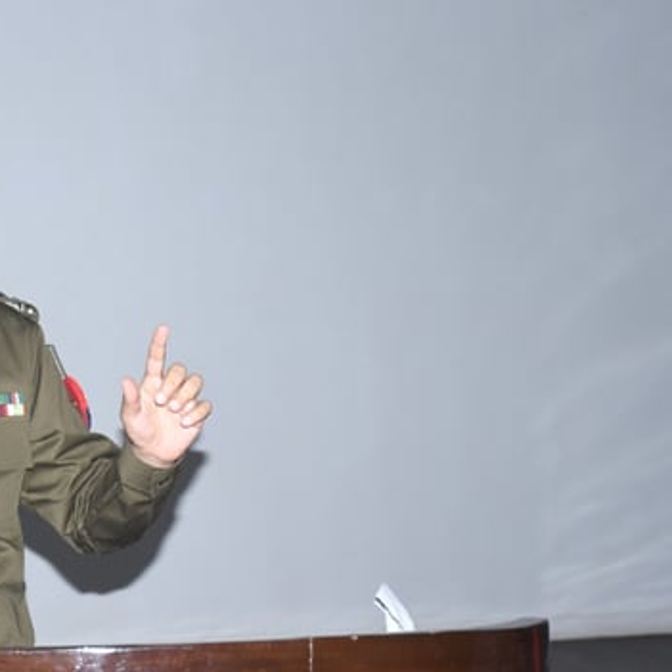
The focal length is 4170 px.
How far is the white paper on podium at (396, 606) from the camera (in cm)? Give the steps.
Opposite edges: (381, 583), (403, 633)
Actual size ≈ 4.7 cm
Size in pixels = √((403 − 381)² + (633 − 583)²) = 55 px
Depth = focal length × actual size / size in pixels = 4170 × 4.7 / 55 = 356.3 cm
